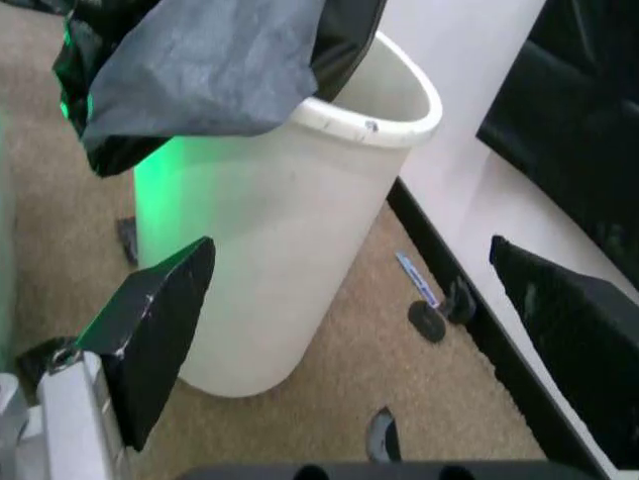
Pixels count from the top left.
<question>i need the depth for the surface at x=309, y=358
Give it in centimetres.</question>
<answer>42.1 cm</answer>
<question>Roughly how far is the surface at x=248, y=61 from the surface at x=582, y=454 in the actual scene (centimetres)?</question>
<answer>55.3 cm</answer>
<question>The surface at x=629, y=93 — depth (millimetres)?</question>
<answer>374 mm</answer>
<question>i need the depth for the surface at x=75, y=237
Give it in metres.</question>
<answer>0.394 m</answer>
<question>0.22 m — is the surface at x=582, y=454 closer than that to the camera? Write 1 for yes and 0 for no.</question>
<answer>0</answer>
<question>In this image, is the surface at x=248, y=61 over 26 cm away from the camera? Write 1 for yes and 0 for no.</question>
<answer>0</answer>
